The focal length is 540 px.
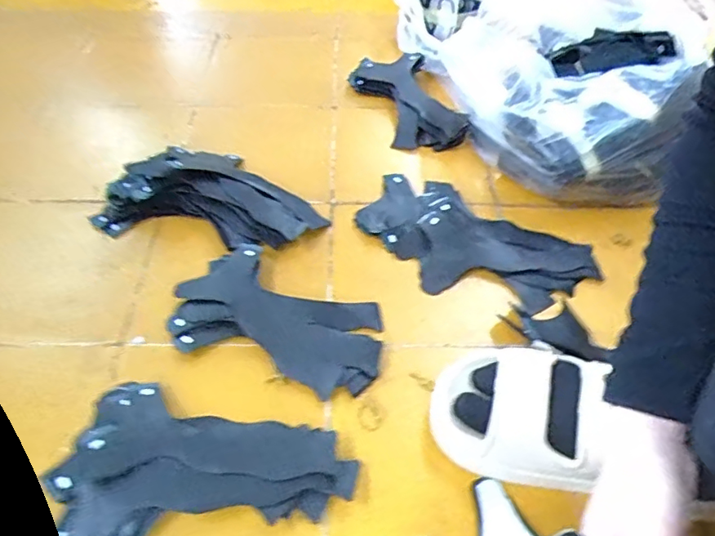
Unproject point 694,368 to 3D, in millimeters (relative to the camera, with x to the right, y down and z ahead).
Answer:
(202, 60, 327)

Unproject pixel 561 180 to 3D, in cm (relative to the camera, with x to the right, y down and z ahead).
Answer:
(22.8, -9.7, 60.5)

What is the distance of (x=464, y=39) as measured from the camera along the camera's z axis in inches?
30.18

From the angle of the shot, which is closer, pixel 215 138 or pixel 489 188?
pixel 489 188

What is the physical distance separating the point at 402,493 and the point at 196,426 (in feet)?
0.590

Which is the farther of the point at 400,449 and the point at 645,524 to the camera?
the point at 400,449

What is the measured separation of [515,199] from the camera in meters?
0.660

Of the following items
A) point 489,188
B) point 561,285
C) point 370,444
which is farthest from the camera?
point 489,188

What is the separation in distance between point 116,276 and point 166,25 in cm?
54.7

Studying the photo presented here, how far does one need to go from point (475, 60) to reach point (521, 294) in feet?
1.318

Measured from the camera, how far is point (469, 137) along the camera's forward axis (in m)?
0.711

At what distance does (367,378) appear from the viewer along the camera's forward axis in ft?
1.637

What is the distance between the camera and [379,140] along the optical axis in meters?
0.724

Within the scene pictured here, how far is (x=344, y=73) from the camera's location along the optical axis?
0.861m

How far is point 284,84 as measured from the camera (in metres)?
0.938

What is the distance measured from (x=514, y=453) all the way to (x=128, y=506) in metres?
0.295

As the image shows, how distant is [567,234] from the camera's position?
0.625m

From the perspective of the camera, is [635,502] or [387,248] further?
[387,248]

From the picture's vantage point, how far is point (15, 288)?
1.837 feet

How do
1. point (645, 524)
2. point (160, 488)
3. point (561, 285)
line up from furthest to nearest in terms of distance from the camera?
1. point (561, 285)
2. point (160, 488)
3. point (645, 524)

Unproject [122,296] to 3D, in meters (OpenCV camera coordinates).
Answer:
(-0.242, 0.029, 0.559)

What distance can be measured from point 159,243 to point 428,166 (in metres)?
0.355

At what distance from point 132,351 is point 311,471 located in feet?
0.706
